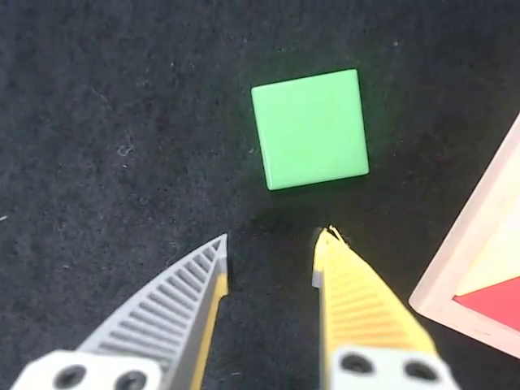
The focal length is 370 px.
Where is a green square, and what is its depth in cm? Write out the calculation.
Position in the image: (310, 129)
Edges: (303, 77), (321, 182)
Size in pixels = √((321 − 303)² + (182 − 77)²) = 107 px
Actual size ≈ 3.5 cm
Distance from the camera = focal length × actual size ÷ size in pixels = 370 × 3.5 ÷ 107 = 12.1 cm
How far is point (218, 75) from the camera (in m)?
0.129
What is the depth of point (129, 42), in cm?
12.7
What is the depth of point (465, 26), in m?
0.126
